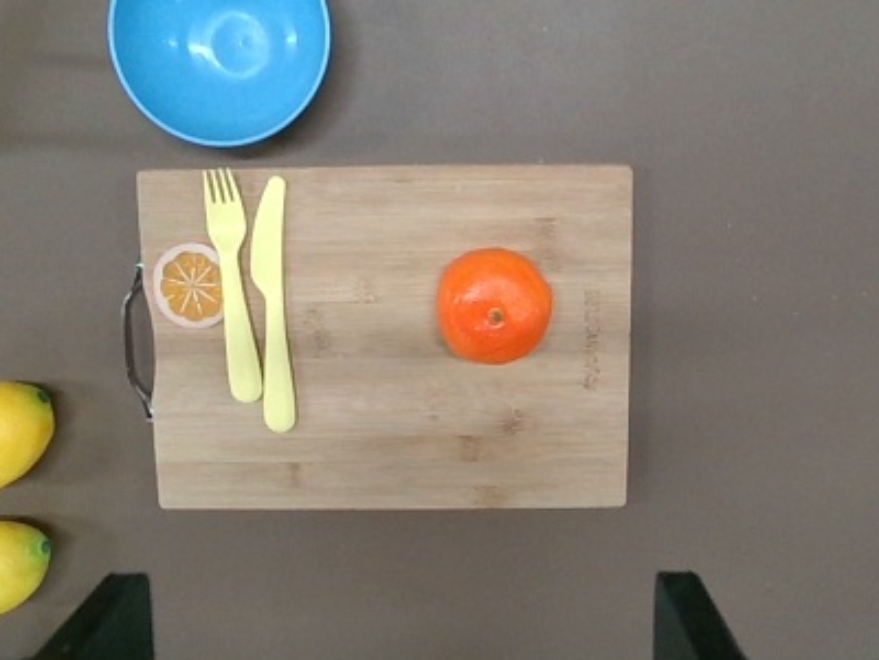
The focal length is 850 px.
Relative to the gripper, how far over to the left or right is the orange at (493, 293)?
(a) right 30 millimetres (b) left 30 millimetres

a

How far from the camera would you say the orange at (493, 293) is?
(a) 309 millimetres (b) 514 millimetres

b

wrist cam says up or down from the gripper's centerline for the orange at (493, 293)?
(a) up (b) down

a

